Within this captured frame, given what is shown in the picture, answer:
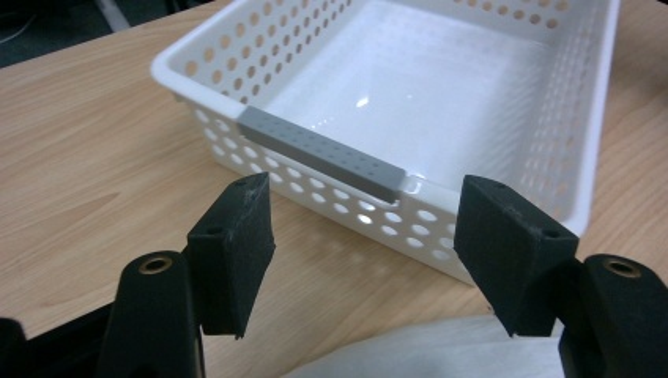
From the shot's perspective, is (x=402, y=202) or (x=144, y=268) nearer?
(x=144, y=268)

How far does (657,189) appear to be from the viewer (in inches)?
9.16

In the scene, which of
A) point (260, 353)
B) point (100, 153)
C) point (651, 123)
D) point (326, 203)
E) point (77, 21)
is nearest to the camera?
point (260, 353)

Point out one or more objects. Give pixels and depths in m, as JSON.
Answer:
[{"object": "grey handle", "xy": [319, 148], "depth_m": 0.149}]

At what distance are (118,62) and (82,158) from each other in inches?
4.49

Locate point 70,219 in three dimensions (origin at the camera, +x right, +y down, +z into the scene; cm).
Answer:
(-16.8, 1.9, 21.6)

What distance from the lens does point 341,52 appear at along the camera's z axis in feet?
1.041

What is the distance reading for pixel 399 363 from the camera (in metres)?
0.169

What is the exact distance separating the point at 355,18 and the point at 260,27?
0.466 ft

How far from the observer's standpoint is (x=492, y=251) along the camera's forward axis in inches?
3.33

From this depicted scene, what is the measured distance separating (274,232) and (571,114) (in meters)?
0.182

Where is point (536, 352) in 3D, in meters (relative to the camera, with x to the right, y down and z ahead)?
(0.100, 0.081, 0.168)

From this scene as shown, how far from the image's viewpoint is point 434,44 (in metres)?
0.326

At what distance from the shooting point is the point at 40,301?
0.614ft

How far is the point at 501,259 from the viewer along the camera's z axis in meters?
0.081

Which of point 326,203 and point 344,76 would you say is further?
point 344,76

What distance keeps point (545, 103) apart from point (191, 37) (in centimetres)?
24.8

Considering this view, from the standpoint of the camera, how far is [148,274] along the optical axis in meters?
0.065
